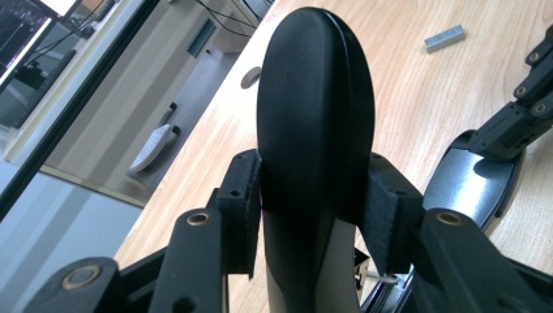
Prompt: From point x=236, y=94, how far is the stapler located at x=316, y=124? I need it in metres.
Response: 0.460

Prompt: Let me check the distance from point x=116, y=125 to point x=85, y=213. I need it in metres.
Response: 0.410

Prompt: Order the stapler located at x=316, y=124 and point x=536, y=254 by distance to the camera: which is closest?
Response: stapler located at x=316, y=124

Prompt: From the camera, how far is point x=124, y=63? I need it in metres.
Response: 1.266

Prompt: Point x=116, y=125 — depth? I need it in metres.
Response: 1.299

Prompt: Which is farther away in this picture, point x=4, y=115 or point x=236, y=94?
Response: point x=4, y=115

